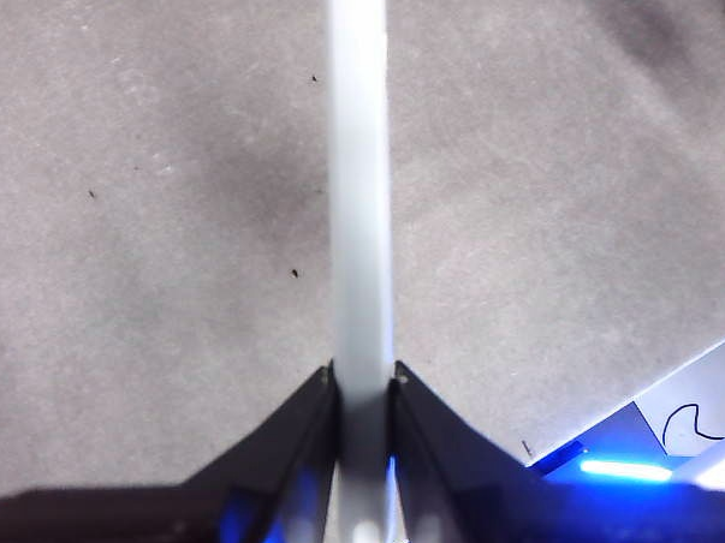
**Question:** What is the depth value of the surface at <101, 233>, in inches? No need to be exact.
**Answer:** About 12 inches from the camera.

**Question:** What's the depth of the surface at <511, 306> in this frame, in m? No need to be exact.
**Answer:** Maybe 0.31 meters.

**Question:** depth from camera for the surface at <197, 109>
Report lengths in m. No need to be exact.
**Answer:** Looks like 0.33 meters.

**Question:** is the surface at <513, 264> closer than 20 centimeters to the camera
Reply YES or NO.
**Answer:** NO

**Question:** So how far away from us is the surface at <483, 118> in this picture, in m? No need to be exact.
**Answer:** It's about 0.34 meters away.

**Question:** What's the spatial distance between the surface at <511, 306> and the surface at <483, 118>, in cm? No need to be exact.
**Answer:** About 12 centimeters, straight-line.

